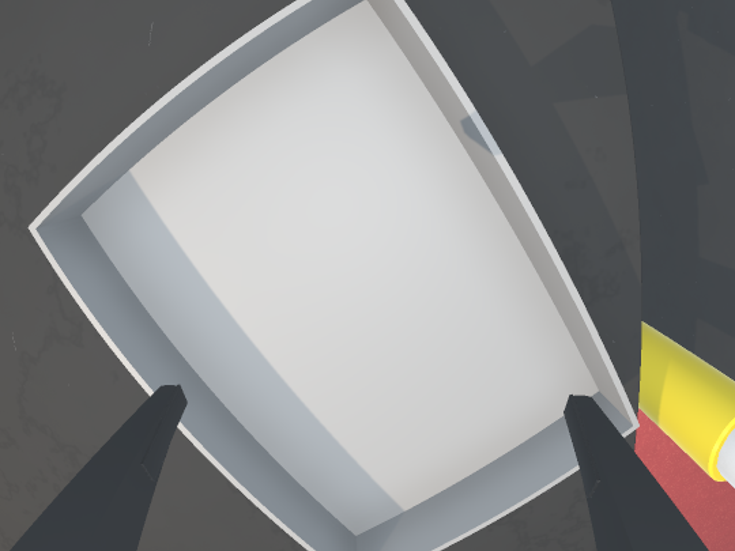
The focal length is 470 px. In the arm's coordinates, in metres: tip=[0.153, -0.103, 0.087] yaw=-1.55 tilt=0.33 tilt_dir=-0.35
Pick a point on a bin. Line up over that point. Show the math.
Bin: pixel (338, 283)
Going straight down, the gripper lands at: (358, 265)
Error right in the image: about -0.012 m
Error up in the image: about -0.011 m
Image right, in the arm's axes = (cos(yaw), sin(yaw)) = (cos(-1.55), sin(-1.55)) = (0.021, -1.000)
Image up, in the arm's axes = (-sin(yaw), cos(yaw)) = (1.000, 0.021)
Move = error right * image right + error up * image up = -0.012 * (0.021, -1.000) + (-0.011) * (1.000, 0.021) = (-0.011, 0.012) m
New position = tip + move = (0.153, -0.103) + (-0.011, 0.012) = (0.142, -0.091) m
Length of the move = sqrt((-0.011)^2 + 0.012^2) = 0.016 m
Lined up before the move (within 0.02 m)? 0.016 < 0.02, so yes
